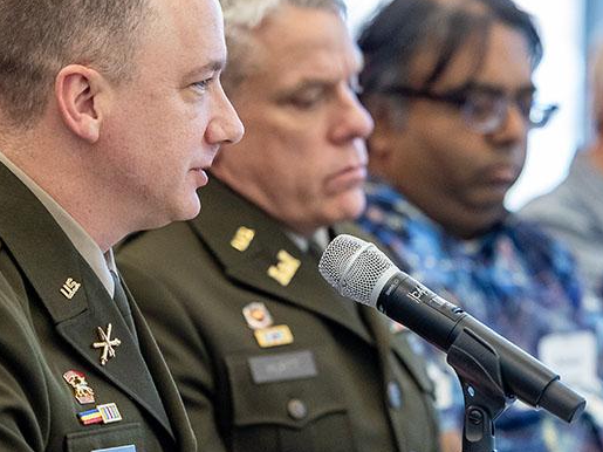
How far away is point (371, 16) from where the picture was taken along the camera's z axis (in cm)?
629

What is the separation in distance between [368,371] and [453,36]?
1.46 metres

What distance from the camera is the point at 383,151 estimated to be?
248 inches

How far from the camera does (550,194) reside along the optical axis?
9051 mm

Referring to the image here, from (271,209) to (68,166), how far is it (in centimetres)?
148

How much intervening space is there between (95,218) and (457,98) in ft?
8.87

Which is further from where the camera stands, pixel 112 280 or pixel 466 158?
pixel 466 158

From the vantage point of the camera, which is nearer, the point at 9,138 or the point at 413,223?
the point at 9,138

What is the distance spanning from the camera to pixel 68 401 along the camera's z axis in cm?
330

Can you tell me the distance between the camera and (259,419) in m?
4.46

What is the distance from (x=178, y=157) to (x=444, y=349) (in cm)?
46

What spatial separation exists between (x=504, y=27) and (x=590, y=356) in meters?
0.73

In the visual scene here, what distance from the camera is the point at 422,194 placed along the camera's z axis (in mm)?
6263

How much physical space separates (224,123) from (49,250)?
1.02ft

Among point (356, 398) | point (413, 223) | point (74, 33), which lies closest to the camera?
point (74, 33)

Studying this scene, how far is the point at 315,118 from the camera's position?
4971 millimetres

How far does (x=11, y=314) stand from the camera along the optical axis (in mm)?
3162

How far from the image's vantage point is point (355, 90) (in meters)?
5.28

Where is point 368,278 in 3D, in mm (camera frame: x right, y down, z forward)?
(68, 53, 3291)

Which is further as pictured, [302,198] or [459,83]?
[459,83]

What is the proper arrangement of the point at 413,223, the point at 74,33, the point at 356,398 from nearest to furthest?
the point at 74,33 → the point at 356,398 → the point at 413,223

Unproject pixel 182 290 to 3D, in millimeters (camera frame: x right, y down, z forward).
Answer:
(-166, 91, 4514)

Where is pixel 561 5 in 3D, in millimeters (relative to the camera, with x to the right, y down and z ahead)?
(1256, -1068, 15615)
